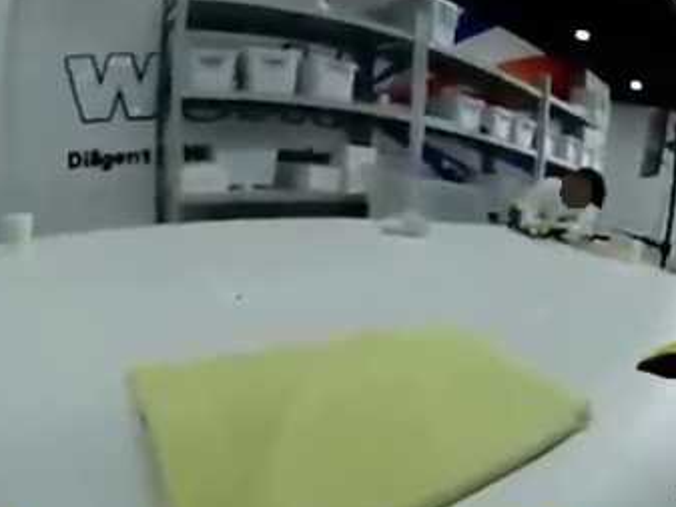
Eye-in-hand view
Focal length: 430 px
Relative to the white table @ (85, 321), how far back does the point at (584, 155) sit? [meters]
3.78m.
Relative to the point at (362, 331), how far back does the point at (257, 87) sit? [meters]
1.68m.
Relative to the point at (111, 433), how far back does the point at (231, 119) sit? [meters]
2.45m.
